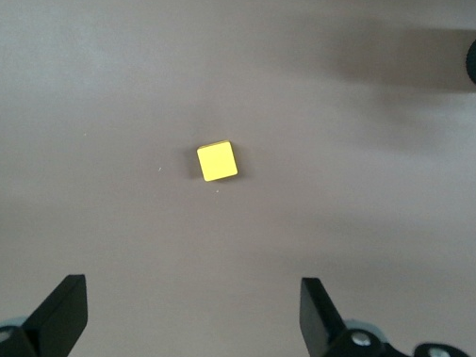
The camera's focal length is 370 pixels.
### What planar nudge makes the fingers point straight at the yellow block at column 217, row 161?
Just 9 millimeters to the right and 6 millimeters up.

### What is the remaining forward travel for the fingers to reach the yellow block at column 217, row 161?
It's 374 millimeters.

